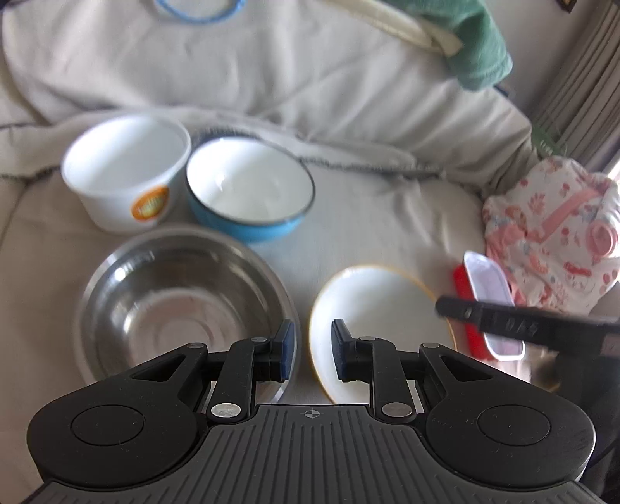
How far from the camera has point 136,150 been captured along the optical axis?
0.287 metres

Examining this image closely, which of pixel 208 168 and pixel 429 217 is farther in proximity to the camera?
pixel 429 217

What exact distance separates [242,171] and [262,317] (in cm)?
18.3

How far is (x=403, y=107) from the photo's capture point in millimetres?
495

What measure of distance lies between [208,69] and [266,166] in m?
0.217

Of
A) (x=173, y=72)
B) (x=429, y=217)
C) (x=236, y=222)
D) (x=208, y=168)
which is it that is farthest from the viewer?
(x=429, y=217)

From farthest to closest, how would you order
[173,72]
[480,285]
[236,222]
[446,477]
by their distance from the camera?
[480,285] → [173,72] → [236,222] → [446,477]

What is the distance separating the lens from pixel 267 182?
33.4cm

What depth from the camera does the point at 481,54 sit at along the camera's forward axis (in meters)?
0.349

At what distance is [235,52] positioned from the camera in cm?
35.4

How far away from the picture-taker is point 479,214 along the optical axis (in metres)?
0.588

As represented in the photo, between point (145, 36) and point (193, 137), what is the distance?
0.652 feet

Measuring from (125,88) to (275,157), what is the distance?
0.970ft

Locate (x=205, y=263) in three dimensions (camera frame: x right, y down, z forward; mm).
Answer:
(-93, 6, 244)

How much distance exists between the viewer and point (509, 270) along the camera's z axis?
0.474 m

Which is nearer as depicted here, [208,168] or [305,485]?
[305,485]

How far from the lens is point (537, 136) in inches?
23.17

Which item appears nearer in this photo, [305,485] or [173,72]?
[305,485]

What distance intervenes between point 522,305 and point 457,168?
0.374m

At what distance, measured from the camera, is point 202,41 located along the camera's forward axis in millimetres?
325

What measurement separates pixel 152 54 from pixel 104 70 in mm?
85

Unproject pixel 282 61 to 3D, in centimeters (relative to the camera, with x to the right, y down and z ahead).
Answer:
(-4.5, -30.6, 38.0)

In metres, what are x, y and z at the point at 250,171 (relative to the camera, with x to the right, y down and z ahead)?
(-0.073, -0.102, 0.333)
